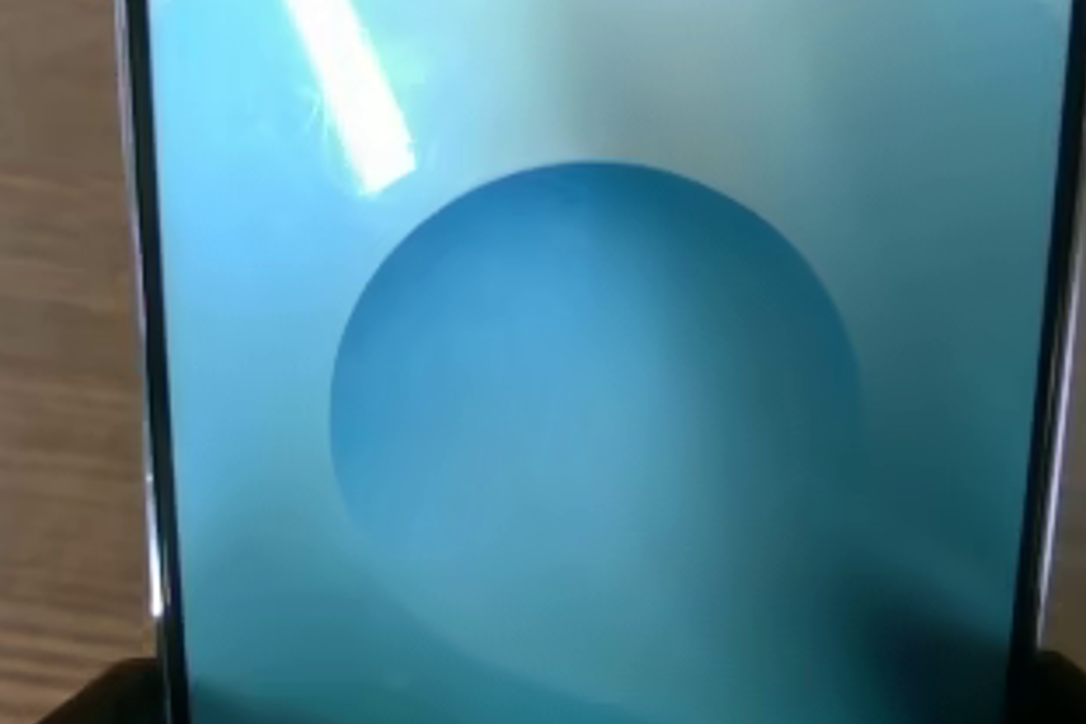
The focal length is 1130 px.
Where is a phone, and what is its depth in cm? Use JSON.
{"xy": [607, 57], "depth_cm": 8.0}
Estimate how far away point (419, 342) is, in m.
0.085
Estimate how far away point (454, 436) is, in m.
0.086
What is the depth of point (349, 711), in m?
0.091
